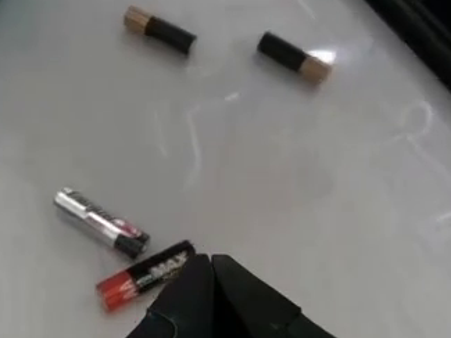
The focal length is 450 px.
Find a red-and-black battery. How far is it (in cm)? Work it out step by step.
Position in the image: (147, 276)
Opposite edges: (102, 299), (192, 246)
Apparent span = sqrt((192 - 102)^2 + (299 - 246)^2) = 104 px
Physical span ≈ 4.9 cm
Distance from the camera = focal length * physical span / apparent span = 450 * 4.9 / 104 = 21.2 cm
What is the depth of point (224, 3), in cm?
32.4
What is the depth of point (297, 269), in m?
0.228
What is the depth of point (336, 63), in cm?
30.8
